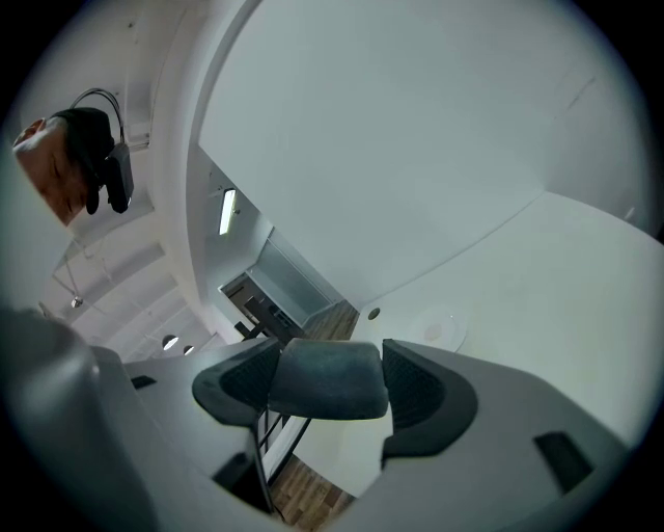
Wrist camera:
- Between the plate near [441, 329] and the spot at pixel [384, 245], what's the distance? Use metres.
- The real-world distance between the plate near [441, 329] and the spot at pixel [384, 245] is approximately 0.38m.
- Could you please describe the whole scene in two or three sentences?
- This is a fisheye view past a grey gripper with dark, curved fingertips, looking over a pale surface beside a large plain white panel. A faint, pale round plate-like item rests on the surface, and a person wearing dark gear on their head is at the upper left. Behind them are a white ceiling with lights and a patch of wood-look floor.
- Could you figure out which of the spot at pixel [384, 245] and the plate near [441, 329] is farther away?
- Ranking the spot at pixel [384, 245] and the plate near [441, 329] by depth, the farther comes out as the spot at pixel [384, 245].
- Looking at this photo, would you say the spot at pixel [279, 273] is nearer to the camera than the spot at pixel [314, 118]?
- no
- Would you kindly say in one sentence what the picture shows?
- The picture shows a wide-angle indoor view from a gripper over a white surface, with a person partly visible at the upper left.
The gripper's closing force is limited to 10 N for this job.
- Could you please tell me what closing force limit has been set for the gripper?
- The closing force limit is 10 N.
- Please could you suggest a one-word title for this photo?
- Workspace
